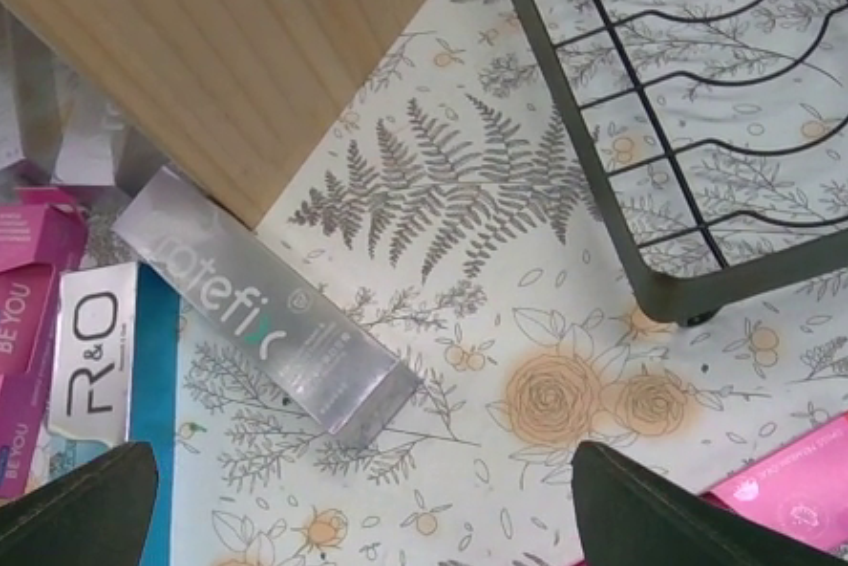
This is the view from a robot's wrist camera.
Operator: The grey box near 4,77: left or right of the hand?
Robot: left
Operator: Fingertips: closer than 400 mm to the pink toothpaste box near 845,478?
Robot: yes
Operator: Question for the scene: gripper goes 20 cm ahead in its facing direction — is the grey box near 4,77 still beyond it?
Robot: yes
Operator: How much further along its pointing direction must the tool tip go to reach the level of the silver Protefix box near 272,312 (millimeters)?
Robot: 153 mm
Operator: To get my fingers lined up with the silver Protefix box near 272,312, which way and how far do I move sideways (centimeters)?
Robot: 4.2 cm left
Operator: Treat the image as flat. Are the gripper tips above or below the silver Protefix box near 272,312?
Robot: below
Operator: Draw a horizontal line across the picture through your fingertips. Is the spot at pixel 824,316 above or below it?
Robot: above
